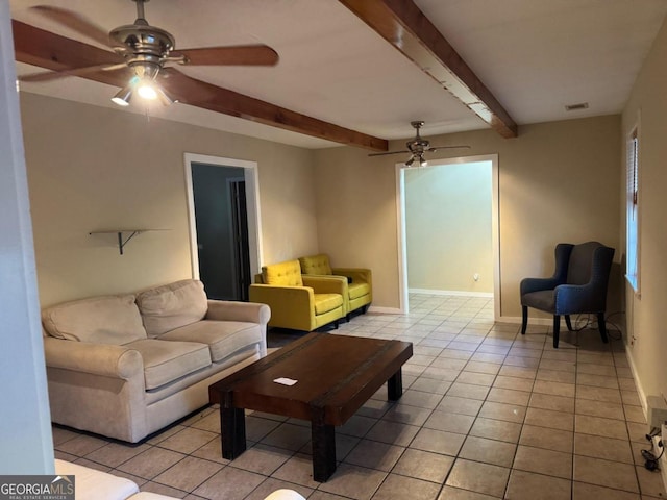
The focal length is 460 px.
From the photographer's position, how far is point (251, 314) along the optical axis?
4.10m

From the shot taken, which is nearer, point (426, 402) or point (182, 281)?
point (426, 402)

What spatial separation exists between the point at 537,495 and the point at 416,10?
2403 mm

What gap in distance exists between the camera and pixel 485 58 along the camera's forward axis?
2912mm

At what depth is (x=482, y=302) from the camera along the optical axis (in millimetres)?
6887

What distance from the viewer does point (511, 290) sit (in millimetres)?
5598

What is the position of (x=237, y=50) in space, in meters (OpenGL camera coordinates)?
(-0.42, 0.87, -2.01)

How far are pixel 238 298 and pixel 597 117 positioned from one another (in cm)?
523

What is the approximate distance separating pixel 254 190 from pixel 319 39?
3195 mm

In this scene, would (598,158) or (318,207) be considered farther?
(318,207)

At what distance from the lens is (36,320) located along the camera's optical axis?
0.53 m

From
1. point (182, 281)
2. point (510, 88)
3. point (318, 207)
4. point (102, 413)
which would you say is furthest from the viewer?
point (318, 207)

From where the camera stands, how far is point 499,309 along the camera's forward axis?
18.7 ft

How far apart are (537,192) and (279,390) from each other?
13.3 ft

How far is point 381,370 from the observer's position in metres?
2.94

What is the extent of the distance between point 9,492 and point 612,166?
5693 mm

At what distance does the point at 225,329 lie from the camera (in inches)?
149

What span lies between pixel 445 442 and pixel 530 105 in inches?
125

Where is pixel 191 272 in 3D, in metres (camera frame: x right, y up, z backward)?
(-1.42, -0.22, -4.59)

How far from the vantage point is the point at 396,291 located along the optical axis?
6363 mm

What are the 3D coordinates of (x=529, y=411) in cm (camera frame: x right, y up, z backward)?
(136, -112, -319)

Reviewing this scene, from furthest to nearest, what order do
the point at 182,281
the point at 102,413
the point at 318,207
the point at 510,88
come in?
the point at 318,207 > the point at 182,281 > the point at 510,88 > the point at 102,413

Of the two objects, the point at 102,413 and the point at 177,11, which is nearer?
the point at 177,11
